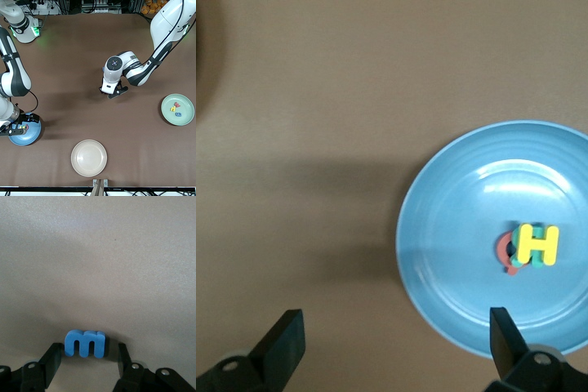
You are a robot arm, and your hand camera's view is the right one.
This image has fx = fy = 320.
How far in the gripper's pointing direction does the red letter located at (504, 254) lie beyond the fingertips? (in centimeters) 10.2
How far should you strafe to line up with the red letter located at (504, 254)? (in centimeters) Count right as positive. 8.4
